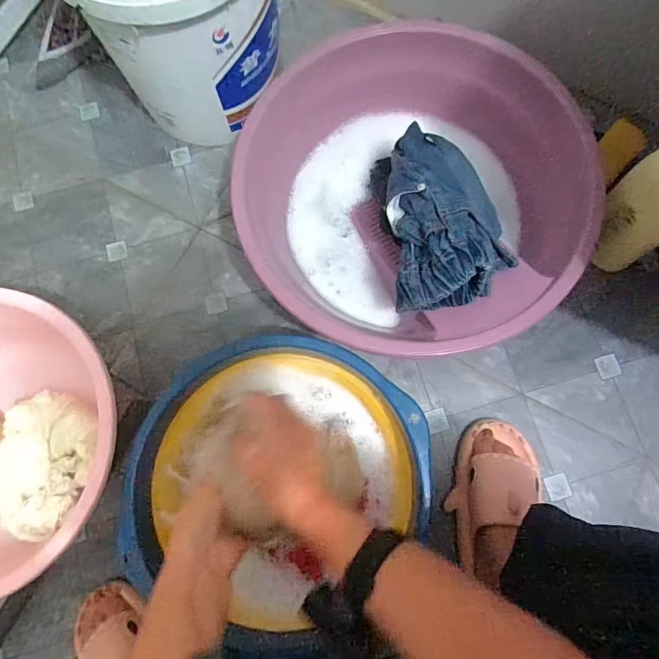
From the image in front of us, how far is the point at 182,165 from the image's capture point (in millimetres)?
788

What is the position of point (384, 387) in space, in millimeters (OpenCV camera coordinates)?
(69, 73, 545)

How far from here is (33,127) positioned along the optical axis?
805 millimetres

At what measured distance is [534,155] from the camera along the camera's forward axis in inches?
25.82

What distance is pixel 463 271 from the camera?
1.646ft

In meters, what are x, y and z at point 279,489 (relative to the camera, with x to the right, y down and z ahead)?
(-0.049, 0.156, 0.425)

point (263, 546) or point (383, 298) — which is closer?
point (263, 546)

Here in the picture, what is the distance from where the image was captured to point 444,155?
0.563m

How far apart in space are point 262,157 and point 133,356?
37.0cm

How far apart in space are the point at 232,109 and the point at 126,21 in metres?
0.210

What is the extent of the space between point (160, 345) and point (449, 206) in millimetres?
483

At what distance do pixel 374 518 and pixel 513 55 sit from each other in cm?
69.1

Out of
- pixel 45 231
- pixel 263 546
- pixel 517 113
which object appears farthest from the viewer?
pixel 45 231

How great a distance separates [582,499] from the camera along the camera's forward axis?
65.3cm

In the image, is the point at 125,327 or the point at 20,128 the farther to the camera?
the point at 20,128

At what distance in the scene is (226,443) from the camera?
0.454 m

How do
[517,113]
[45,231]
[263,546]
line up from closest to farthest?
[263,546]
[517,113]
[45,231]

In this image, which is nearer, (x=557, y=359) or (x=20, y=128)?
(x=557, y=359)

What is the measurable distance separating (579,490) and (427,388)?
0.271 m

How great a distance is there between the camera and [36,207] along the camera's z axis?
767mm

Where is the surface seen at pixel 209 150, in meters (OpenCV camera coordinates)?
(-0.219, -0.326, 0.791)

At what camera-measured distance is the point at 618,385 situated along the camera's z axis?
2.272 feet

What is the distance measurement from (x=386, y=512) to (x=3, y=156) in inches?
35.41
